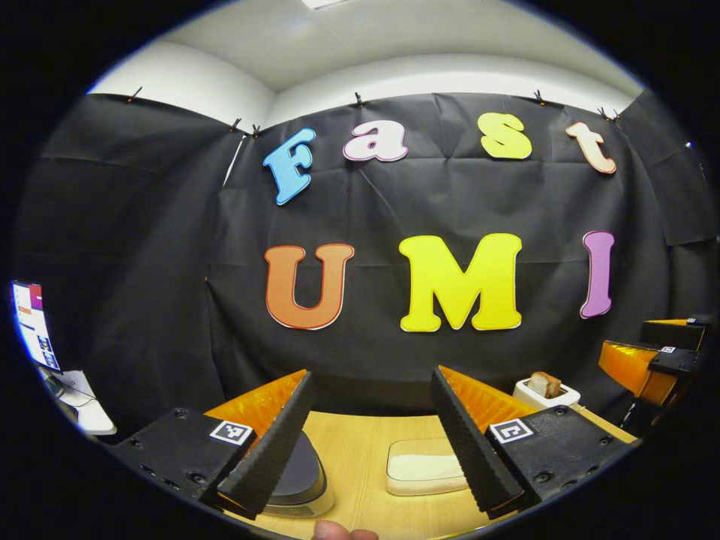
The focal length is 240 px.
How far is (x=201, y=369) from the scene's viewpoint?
2.267 feet

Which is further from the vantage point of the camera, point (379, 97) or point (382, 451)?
point (379, 97)

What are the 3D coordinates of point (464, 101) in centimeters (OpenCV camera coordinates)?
(37.6, -72.9, 61.2)

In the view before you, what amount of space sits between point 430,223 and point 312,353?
524mm

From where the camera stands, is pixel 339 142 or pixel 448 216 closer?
pixel 448 216

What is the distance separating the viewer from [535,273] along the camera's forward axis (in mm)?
485

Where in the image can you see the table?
(356,457)

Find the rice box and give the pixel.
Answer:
(420, 466)

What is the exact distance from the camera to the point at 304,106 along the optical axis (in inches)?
33.24

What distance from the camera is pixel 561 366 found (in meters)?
0.442

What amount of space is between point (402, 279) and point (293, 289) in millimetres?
337

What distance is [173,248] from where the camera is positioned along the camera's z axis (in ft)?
2.227

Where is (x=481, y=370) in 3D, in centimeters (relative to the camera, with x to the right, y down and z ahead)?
(31.1, 29.8, 50.6)

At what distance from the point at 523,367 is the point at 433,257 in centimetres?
43.0

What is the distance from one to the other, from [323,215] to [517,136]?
72.5cm

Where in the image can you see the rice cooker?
(296, 472)

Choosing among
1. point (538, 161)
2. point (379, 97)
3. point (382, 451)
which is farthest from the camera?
point (379, 97)

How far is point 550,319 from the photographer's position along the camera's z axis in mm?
468

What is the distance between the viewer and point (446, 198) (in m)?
0.574

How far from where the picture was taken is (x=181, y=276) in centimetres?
70.1
